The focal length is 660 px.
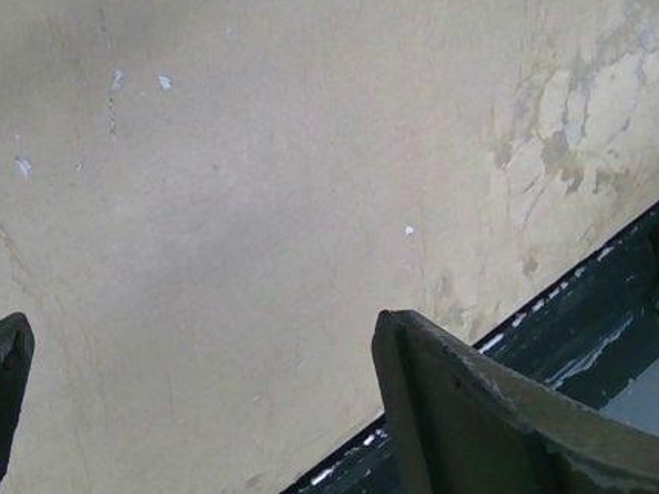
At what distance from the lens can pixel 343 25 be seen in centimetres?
32.8

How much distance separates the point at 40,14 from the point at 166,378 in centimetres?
17.6

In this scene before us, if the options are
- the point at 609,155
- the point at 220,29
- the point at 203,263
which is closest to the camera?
the point at 220,29

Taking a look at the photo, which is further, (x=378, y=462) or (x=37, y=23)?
(x=378, y=462)

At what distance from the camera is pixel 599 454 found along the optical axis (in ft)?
0.254

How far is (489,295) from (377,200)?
11.4 centimetres

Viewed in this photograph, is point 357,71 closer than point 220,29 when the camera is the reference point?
No

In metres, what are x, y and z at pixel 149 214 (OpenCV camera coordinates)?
(-0.082, -0.015, 0.294)

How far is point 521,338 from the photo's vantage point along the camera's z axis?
17.80 inches

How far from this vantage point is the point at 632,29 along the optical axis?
0.450 m

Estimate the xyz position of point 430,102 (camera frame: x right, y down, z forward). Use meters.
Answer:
(0.055, -0.080, 0.370)

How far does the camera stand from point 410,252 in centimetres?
38.6

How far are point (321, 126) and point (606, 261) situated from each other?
0.838 ft

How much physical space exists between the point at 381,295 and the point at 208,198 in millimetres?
124

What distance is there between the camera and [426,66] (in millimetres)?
363

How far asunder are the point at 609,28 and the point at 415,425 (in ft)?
1.256

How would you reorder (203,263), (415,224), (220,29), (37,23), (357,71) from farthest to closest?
(415,224), (357,71), (203,263), (220,29), (37,23)

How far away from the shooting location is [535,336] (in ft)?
1.507

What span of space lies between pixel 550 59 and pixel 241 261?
232 millimetres

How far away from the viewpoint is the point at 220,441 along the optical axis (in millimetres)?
345

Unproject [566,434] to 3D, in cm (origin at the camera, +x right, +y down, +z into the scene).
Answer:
(2.8, 2.3, 8.5)

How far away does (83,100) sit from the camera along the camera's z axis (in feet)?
0.874

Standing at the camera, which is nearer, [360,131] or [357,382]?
[360,131]
